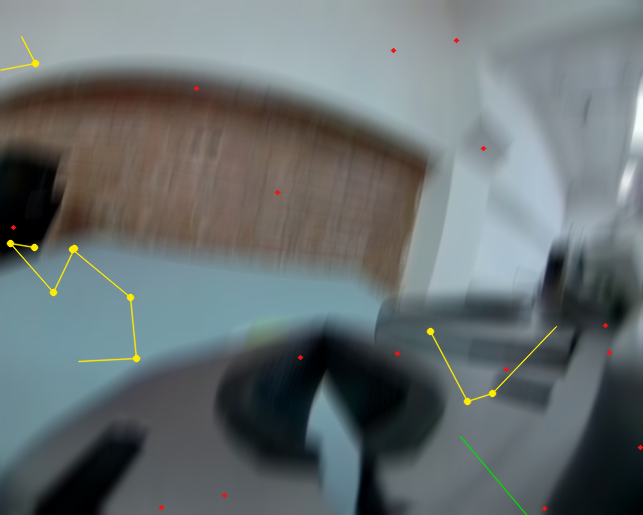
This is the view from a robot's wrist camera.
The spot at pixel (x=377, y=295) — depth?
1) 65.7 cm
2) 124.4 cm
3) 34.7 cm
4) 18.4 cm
1
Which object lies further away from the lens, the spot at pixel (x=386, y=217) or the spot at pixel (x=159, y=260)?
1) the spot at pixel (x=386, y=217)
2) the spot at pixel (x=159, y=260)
1
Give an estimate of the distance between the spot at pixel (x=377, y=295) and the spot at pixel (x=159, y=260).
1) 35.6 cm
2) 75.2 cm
2
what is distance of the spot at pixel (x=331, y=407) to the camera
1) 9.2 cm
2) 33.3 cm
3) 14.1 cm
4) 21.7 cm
4
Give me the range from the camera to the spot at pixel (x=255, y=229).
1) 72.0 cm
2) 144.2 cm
1
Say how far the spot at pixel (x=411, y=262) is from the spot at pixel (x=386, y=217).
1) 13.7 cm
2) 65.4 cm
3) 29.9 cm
3
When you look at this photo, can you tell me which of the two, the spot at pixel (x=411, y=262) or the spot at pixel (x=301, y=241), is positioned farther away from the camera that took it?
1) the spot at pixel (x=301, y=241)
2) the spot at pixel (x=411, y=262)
2
